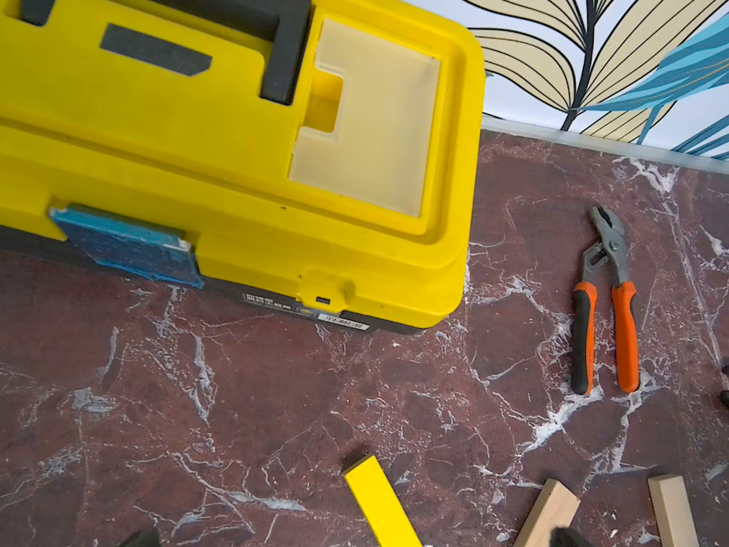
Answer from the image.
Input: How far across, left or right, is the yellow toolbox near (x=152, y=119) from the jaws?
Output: 92 millimetres left
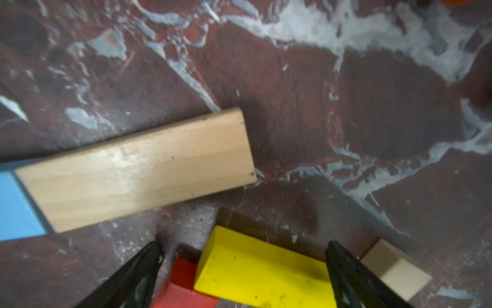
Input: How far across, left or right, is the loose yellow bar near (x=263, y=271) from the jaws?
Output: 11 millimetres right
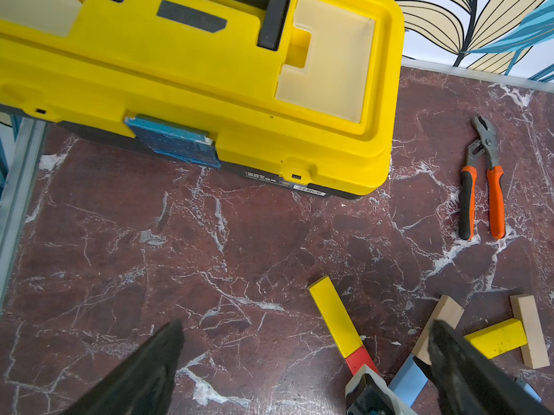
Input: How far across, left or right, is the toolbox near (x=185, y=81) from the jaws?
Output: 84 millimetres left
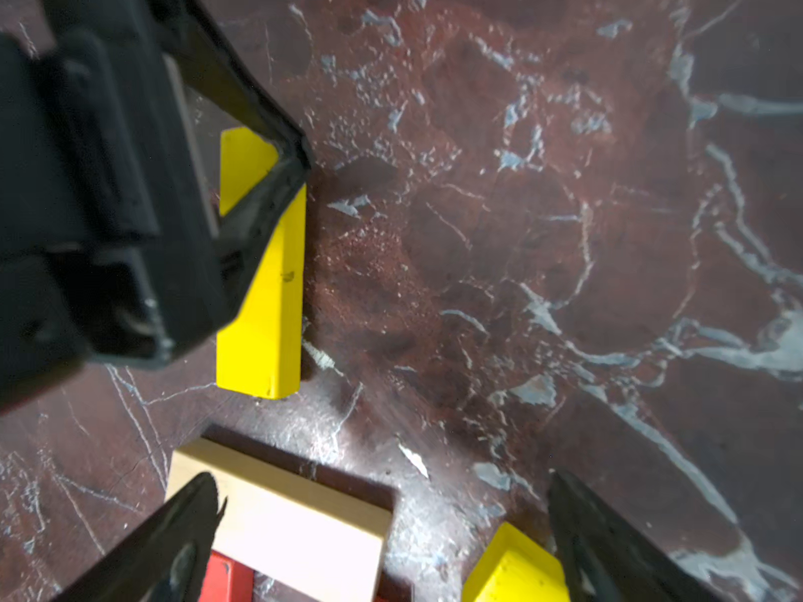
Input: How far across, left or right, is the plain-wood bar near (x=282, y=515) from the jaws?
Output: 37 millimetres left
